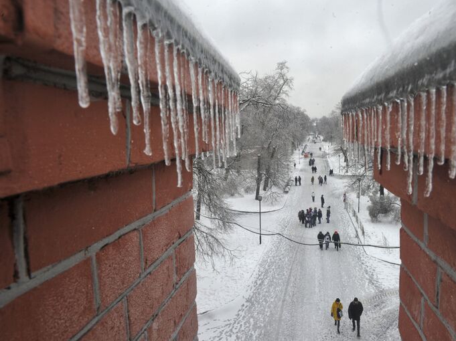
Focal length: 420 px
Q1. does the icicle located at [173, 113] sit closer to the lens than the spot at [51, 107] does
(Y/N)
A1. N

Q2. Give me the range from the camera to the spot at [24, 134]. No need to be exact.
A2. The camera is 59 cm from the spot at [24, 134].

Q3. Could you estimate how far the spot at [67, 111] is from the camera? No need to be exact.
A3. The depth is 63 cm.

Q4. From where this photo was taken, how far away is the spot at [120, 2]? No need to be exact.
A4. I'd estimate 63 cm.

